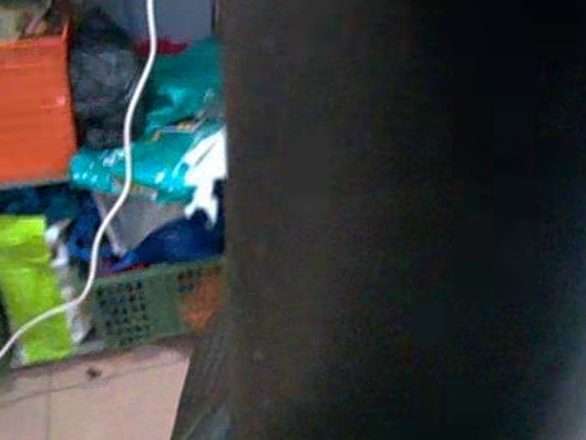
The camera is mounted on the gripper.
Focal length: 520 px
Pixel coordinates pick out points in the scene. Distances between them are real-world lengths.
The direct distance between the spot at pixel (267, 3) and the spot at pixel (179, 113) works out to 83.3 centimetres.
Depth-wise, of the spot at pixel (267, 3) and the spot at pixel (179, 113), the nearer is the spot at pixel (267, 3).
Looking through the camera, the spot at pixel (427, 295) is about 6.6 centimetres away.
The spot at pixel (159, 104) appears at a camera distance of 85.1 centimetres.
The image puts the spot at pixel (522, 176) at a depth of 6.3 centimetres.
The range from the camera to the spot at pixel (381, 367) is 6.9 centimetres.
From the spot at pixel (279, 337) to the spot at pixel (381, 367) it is 1.4 centimetres.
